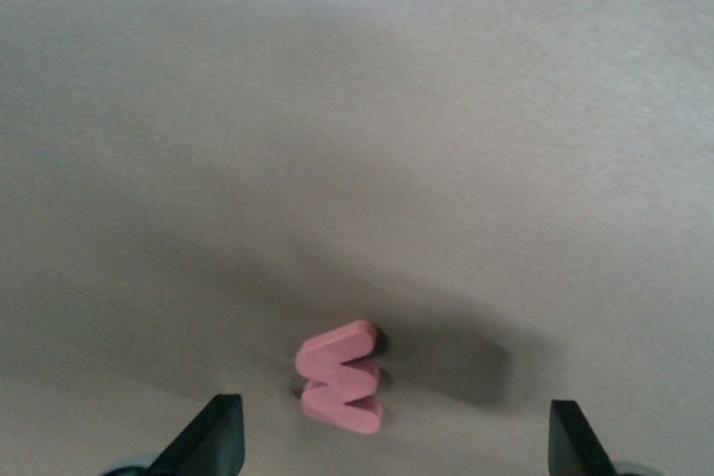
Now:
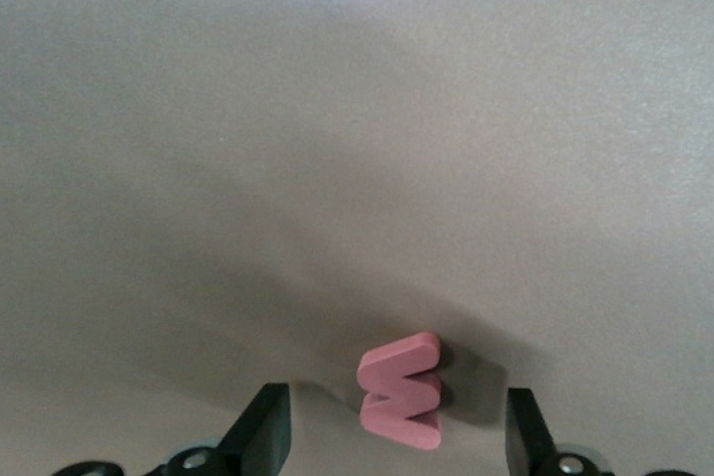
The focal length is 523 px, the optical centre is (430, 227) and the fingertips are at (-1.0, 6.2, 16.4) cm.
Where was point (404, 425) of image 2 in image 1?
[343, 410]
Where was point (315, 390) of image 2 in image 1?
[256, 378]
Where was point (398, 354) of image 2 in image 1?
[334, 342]
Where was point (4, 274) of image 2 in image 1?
out of view
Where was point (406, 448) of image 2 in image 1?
[344, 432]
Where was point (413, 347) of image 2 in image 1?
[347, 335]
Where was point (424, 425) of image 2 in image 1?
[362, 410]
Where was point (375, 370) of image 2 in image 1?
[313, 358]
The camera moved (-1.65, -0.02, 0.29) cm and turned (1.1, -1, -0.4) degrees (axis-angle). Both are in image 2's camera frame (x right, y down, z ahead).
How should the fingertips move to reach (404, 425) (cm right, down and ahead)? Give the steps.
Match in image 1: (343, 410)
Lens distortion: small
Corrected for the turn = (343, 410) rotated by (-1.1, 1, 0.4) degrees = (350, 420)
Parallax in x = 350 − 404 = -54 px
Pixels from centre = 350 − 430 = -80 px
Depth = (focal length × move right − pixels from centre × move ahead) / parallax = (523 × (-1.65) − (-80) × 0.29) / (-54) = (-862.95 − (-23.2)) / (-54) = -839.75 / (-54) = 15.6 cm
Right of the camera = (x − centre x) × depth / focal length = (404 − 430) × 15.6 / 523 = -0.8 cm
Down from the camera = (y − centre y) × depth / focal length = (425 − 227) × 15.6 / 523 = 5.9 cm
From the fingertips = (right, down, depth) − fingertips = (-0.8, 5.9, 15.6) − (-1.0, 6.2, 16.4) = (0.2, -0.3, -0.8) cm
If I closed now, would that point be between the fingertips? yes
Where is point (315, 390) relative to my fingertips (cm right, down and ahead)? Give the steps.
Match in image 1: (256, 378)
Lens distortion: small
Corrected for the turn = (256, 378) rotated by (-1.1, 1, 0.4) degrees = (264, 387)
Parallax in x = 264 − 315 = -51 px
Pixels from centre = 264 − 430 = -166 px
Depth = (focal length × move right − pixels from centre × move ahead) / parallax = (523 × (-1.65) − (-166) × 0.29) / (-51) = (-862.95 − (-48.14)) / (-51) = -814.81 / (-51) = 16.0 cm
Right of the camera = (x − centre x) × depth / focal length = (315 − 430) × 16.0 / 523 = -3.5 cm
Down from the camera = (y − centre y) × depth / focal length = (390 − 227) × 16.0 / 523 = 5.0 cm
From the fingertips = (right, down, depth) − fingertips = (-3.5, 5.0, 16.0) − (-1.0, 6.2, 16.4) = (-2.5, -1.2, -0.4) cm
If I closed now, would that point be between the fingertips? maybe
